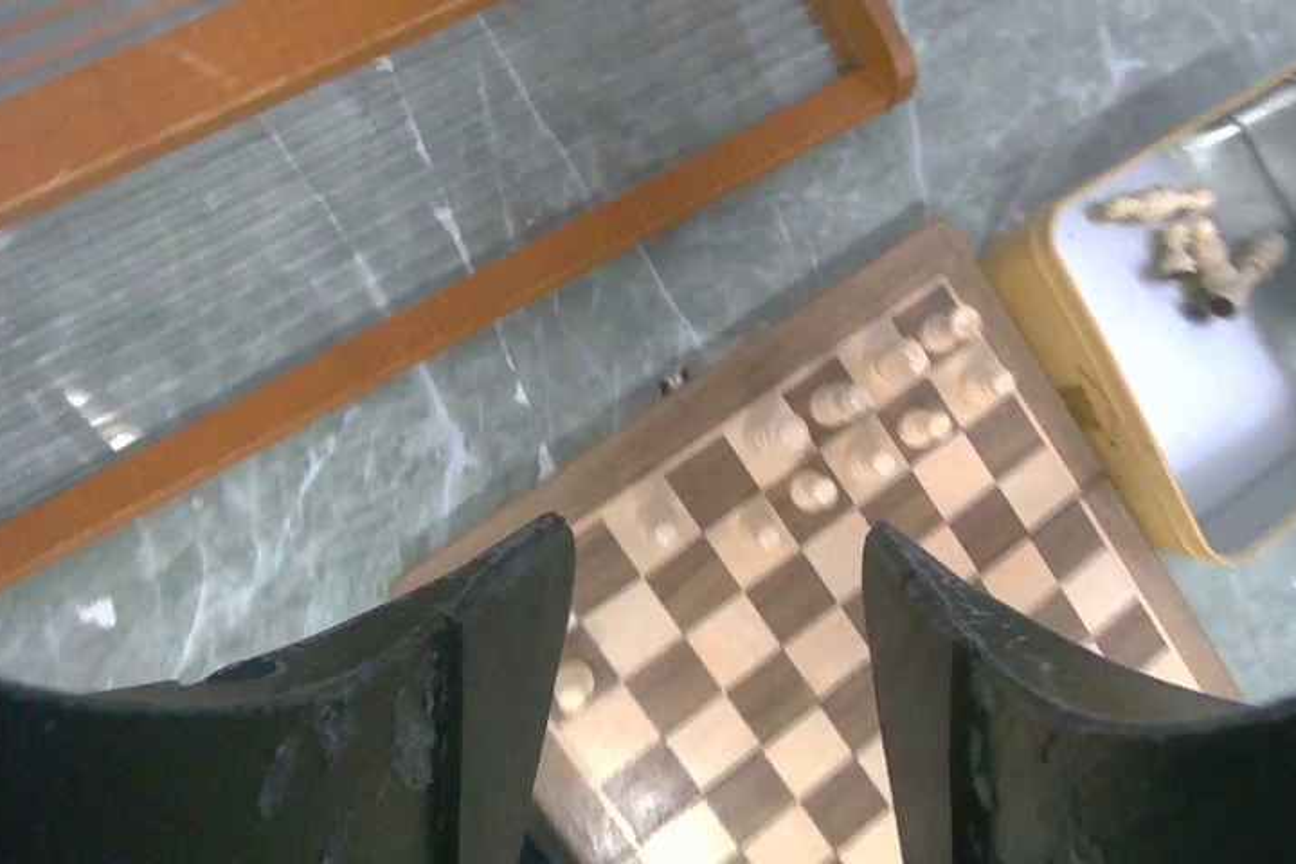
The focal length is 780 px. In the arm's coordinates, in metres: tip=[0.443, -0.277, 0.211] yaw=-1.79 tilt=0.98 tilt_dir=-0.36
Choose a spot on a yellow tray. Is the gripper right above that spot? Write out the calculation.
Yellow tray: pixel (1248, 386)
Spot straight below the gripper: (641, 511)
Gap right in the picture ≈ 0.322 m
Gap up in the picture ≈ 0.070 m
Picture right, in the arm's axes = (cos(yaw), sin(yaw)) = (cos(-1.79), sin(-1.79)) = (-0.217, -0.976)
Picture up, in the arm's axes = (-sin(yaw), cos(yaw)) = (0.976, -0.217)
Move = gap right × picture right + gap up × picture up = 0.322 × (-0.217, -0.976) + 0.070 × (0.976, -0.217) = (-0.002, -0.329) m
Goal = tip + move = (0.443, -0.277) + (-0.002, -0.329) = (0.441, -0.606) m
Length of the move = √((-0.002)² + (-0.329)²) = 0.329 m
Lined up (within 0.02 m)? 0.329 ≥ 0.02, so no
